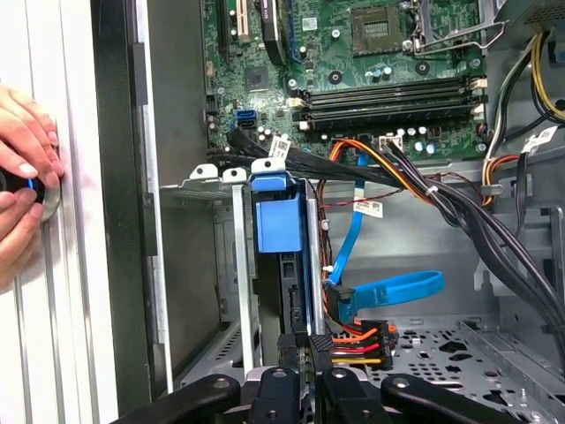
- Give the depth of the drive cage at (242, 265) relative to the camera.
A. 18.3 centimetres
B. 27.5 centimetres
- A
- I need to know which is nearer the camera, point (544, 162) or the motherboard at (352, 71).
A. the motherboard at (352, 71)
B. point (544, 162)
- B
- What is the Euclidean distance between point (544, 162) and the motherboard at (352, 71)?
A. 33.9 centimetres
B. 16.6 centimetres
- B
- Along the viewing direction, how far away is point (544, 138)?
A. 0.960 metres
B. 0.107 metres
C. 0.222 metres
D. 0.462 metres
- C
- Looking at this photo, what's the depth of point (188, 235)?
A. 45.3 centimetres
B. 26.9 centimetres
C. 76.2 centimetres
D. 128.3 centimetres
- B
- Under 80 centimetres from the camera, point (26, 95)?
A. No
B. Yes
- B
